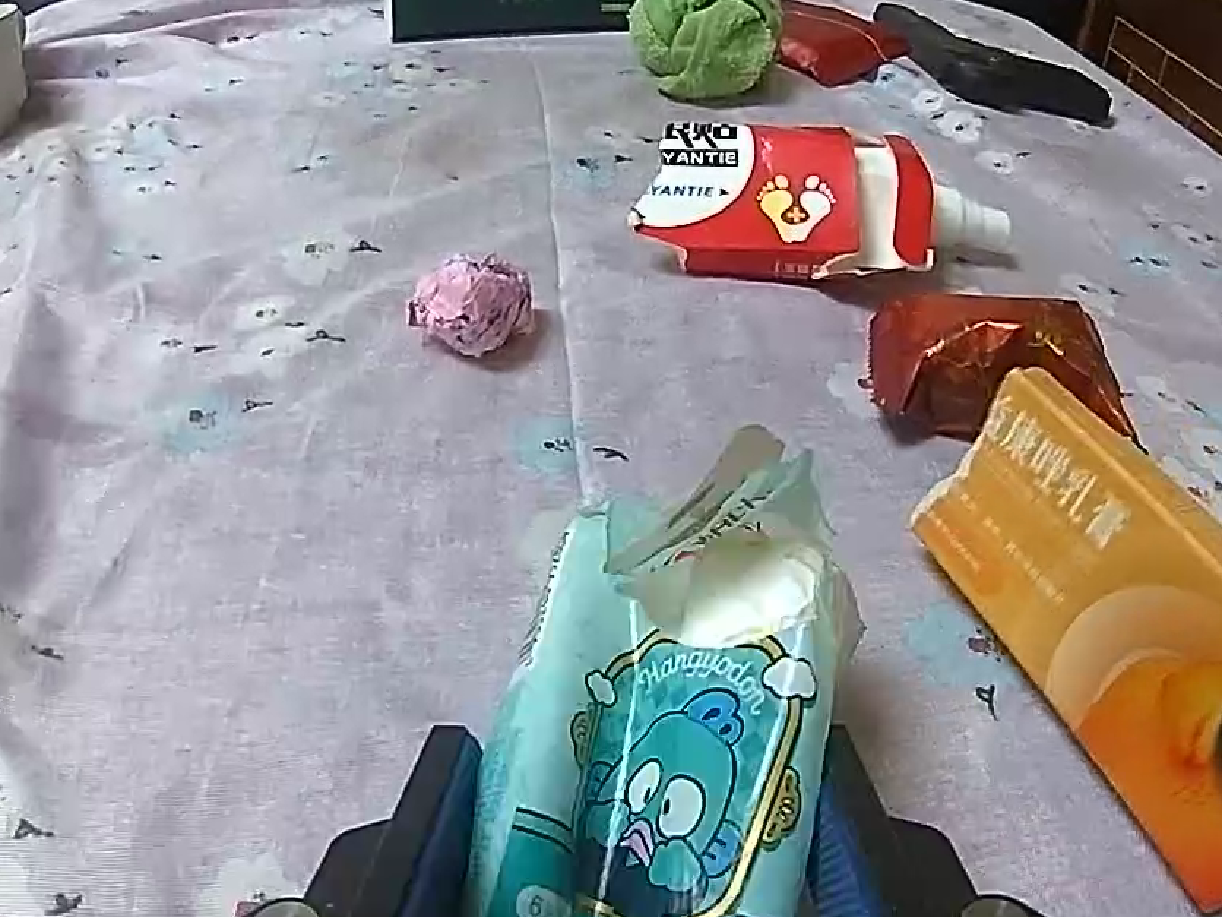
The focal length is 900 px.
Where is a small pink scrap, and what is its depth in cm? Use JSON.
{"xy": [471, 306], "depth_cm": 21.3}
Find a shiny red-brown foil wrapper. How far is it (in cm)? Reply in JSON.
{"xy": [942, 351], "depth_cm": 20.8}
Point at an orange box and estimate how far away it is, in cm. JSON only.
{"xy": [1121, 595], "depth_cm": 14.4}
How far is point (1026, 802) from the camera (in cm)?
14.8
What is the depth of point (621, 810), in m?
0.102
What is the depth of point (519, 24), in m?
0.441
